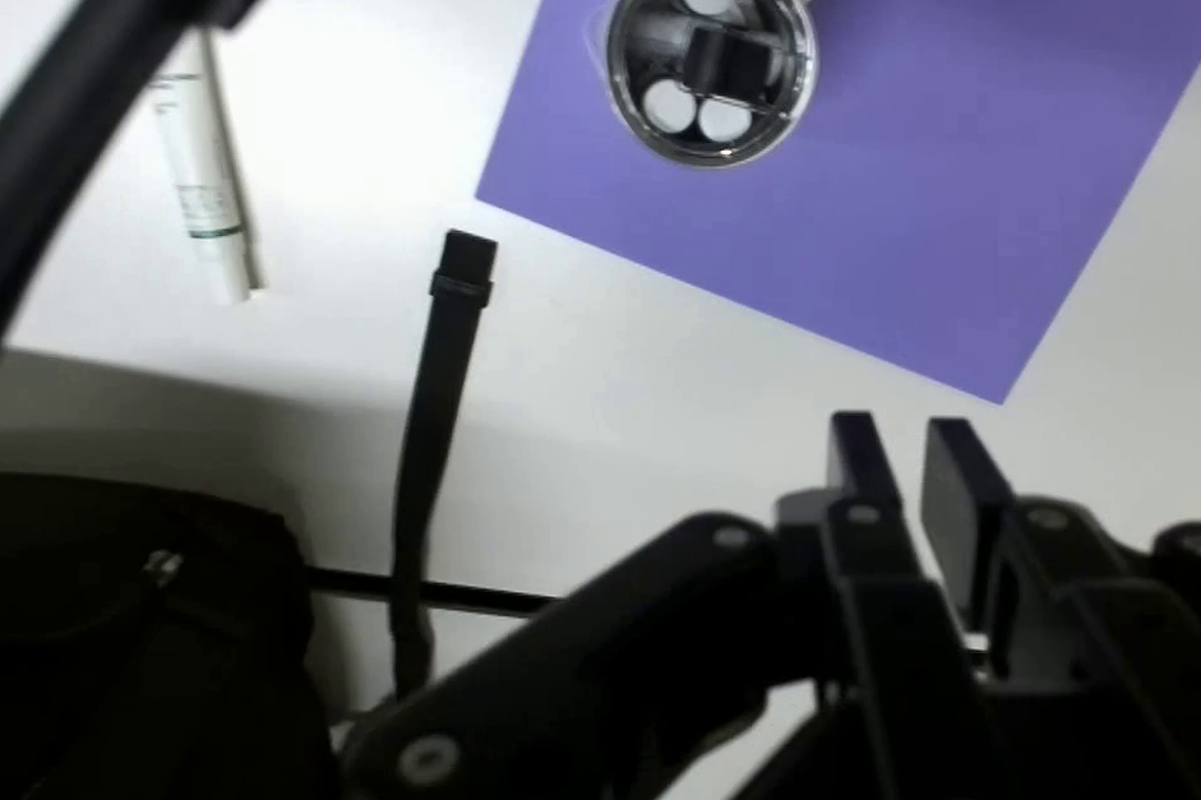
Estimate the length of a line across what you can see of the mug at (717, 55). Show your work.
Actual size ≈ 8.5 cm
Edges: (603, 62), (817, 49)
Size in the image = √((817 - 603)² + (62 - 49)²) = 214 px
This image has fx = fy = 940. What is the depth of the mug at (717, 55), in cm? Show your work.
Distance from the camera = focal length × actual size / size in the image = 940 × 8.5 / 214 = 37.3 cm
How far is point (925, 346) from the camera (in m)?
0.547
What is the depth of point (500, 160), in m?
0.470
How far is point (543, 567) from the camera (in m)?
0.573
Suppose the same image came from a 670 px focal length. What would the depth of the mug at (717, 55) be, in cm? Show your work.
Distance from the camera = focal length × actual size / size in the image = 670 × 8.5 / 214 = 26.6 cm
